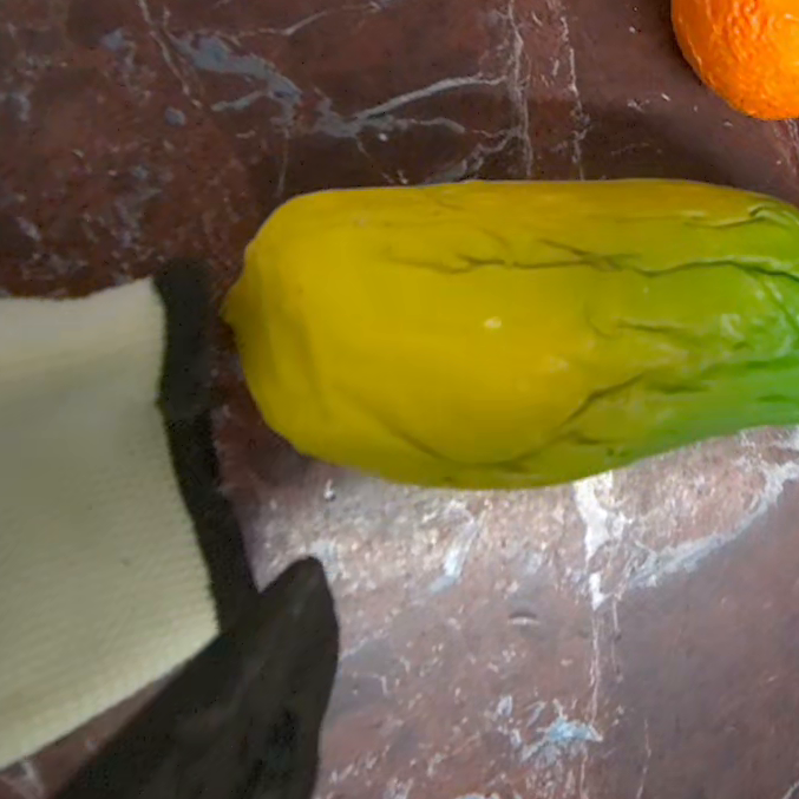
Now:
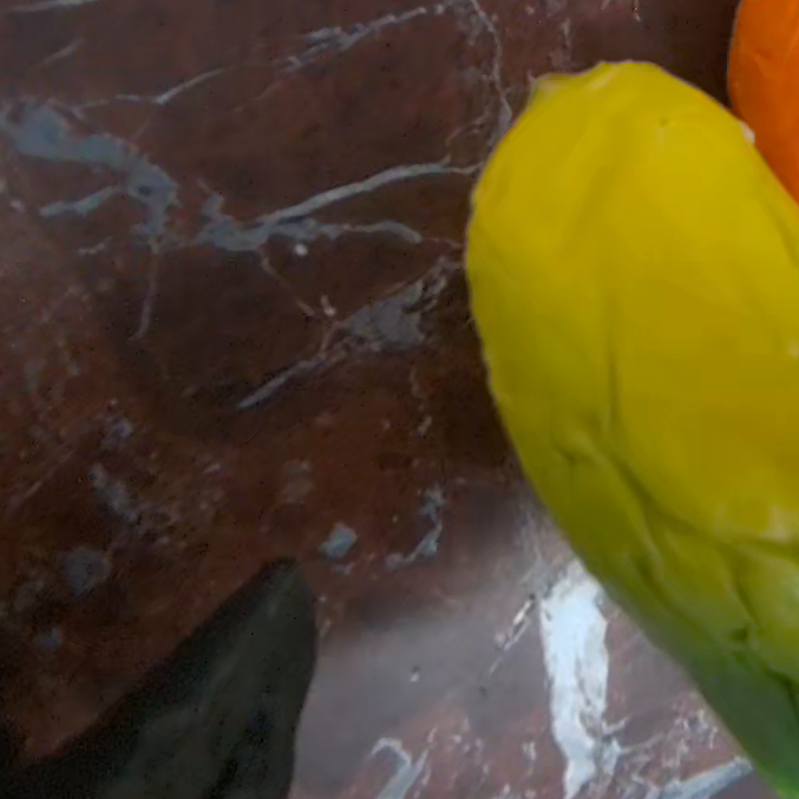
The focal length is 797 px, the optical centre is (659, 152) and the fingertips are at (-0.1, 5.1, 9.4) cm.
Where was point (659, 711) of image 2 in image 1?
[652, 491]
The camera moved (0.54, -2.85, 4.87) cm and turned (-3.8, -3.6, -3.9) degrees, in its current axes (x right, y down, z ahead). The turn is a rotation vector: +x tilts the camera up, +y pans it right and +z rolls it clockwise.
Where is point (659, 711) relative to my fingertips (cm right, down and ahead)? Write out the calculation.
In image 1: (652, 491)
Lens distortion: small
Without the rotation = (652, 491) rotated by (3.8, 3.6, 3.9) degrees = (681, 431)
Parallax in y = 431 - 711 = -280 px
Pixels from centre = 431 - 152 = 279 px
Depth = (focal length * move down - pixels from centre * move ahead) / parallax = (797 * (-2.85) - 279 * 4.87) / (-280) = (-2271.45 - 1358.73) / (-280) = -3630.18 / (-280) = 13.0 cm
Right of the camera ~ 0.0 cm
Down from the camera ~ 8.5 cm
From the fingertips = (right, down, depth) - fingertips = (0.0, 8.5, 13.0) - (-0.1, 5.1, 9.4) = (0.1, 3.4, 3.6) cm
Would closing now pinch that exact spot? no
